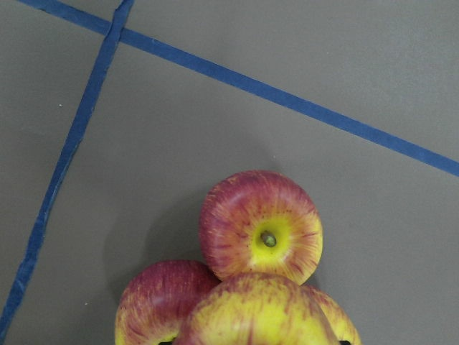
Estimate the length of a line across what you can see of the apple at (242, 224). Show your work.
Actual size ≈ 6.6 cm
Endpoints: (200, 222), (322, 229)
Apparent size = √((322 - 200)² + (229 - 222)²) = 122 px
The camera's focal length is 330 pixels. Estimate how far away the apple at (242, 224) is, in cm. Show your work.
Distance = focal length · actual size / apparent size = 330 · 6.6 / 122 = 17.9 cm
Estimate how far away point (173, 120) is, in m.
0.222
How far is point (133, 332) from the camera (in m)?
0.168
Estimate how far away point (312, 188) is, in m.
0.231
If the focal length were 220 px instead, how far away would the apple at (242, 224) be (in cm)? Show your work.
Distance = focal length · actual size / apparent size = 220 · 6.6 / 122 = 11.9 cm
